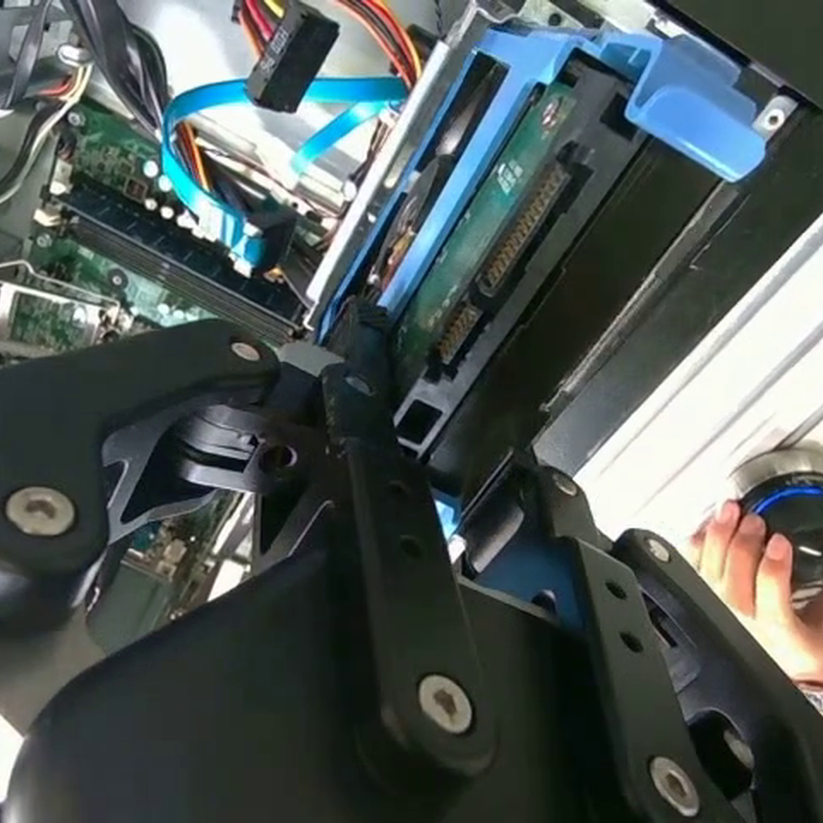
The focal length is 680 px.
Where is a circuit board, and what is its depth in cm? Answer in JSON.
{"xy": [523, 184], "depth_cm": 12.0}
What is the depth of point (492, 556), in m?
0.119
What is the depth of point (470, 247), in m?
0.132
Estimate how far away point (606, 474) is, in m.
0.436
